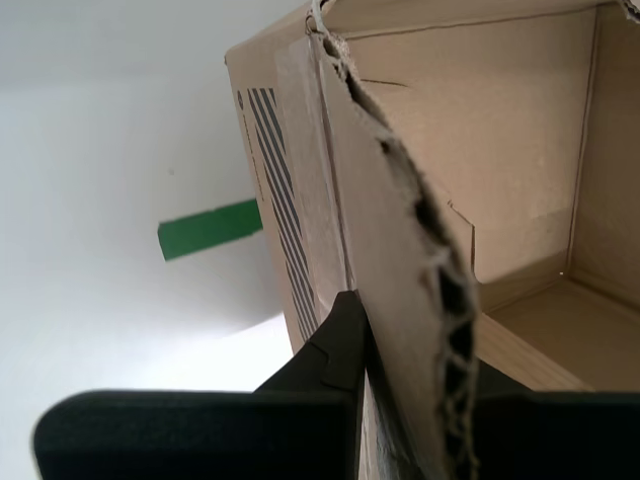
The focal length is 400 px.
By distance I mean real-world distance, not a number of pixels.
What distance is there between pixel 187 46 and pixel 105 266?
100 millimetres

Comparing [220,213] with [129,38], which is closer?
[129,38]

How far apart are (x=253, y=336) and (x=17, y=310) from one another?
10.9 centimetres

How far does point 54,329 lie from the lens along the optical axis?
171 millimetres

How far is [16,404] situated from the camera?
173 millimetres

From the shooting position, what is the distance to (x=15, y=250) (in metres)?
0.155

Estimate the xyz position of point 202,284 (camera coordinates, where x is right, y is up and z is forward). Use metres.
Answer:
(-0.059, -0.022, 0.199)

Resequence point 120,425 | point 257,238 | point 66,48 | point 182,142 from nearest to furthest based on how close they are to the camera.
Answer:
point 120,425, point 66,48, point 182,142, point 257,238

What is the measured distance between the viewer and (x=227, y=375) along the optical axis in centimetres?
22.2

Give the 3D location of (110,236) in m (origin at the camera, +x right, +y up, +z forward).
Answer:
(-0.090, 0.001, 0.171)

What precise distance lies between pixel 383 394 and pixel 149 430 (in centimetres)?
5.9

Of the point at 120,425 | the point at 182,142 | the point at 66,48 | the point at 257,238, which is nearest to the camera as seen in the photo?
the point at 120,425

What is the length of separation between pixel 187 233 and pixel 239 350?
7.5cm

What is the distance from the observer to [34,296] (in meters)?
0.163

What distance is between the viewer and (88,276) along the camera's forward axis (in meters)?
0.172

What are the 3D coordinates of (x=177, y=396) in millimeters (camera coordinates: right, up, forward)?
(-12, -14, 34)

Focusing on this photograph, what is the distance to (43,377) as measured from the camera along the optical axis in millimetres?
174

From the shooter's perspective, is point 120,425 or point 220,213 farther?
point 220,213

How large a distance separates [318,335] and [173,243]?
131 millimetres

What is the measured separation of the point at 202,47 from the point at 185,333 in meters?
0.135

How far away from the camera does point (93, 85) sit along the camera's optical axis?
15.3 centimetres

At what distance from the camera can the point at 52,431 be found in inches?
1.37
